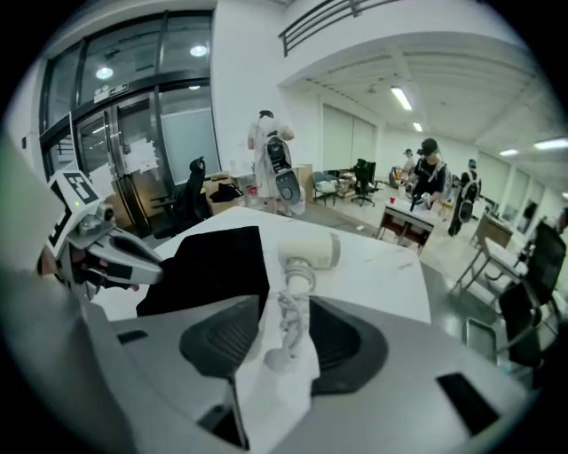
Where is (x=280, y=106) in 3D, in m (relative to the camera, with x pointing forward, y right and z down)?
(1.996, -0.097, -2.314)

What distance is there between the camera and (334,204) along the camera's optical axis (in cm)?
312.8

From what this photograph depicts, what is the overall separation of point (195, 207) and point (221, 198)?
1.320ft

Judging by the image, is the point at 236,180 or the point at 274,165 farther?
the point at 236,180

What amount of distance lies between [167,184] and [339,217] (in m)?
3.178

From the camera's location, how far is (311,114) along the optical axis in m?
2.380

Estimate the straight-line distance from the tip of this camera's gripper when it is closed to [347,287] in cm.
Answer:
17.9

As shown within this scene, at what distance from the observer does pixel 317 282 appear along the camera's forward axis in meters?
0.241

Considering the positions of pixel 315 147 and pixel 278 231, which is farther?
pixel 315 147

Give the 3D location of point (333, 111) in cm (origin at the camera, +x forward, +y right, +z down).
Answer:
(274.6, 127.0, -313.8)

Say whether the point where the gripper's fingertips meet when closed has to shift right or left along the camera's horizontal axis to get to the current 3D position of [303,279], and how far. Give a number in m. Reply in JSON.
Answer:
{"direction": "right", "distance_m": 0.034}

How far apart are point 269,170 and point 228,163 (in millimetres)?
1078

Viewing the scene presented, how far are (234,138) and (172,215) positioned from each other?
1.634 m

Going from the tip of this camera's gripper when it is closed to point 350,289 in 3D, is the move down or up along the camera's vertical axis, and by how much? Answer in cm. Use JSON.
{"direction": "down", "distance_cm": 5.7}

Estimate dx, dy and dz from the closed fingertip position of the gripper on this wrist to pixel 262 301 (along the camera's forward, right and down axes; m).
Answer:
(0.105, -0.032, 0.071)

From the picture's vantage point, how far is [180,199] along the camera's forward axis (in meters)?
1.162

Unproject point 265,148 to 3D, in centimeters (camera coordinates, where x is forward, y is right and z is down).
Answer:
(134.4, -21.4, -90.1)

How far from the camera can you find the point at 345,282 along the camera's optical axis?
235mm

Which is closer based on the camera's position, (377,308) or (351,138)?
(377,308)

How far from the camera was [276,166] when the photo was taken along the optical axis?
57.65 inches

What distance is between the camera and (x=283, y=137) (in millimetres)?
1343

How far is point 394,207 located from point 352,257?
1.432m

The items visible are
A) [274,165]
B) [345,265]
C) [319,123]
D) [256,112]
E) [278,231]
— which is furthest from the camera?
[319,123]

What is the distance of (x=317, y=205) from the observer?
3081 millimetres

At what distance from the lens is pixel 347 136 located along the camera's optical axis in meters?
3.384

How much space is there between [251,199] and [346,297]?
5.842 ft

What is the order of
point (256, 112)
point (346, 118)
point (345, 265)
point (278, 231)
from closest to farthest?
point (345, 265) → point (278, 231) → point (256, 112) → point (346, 118)
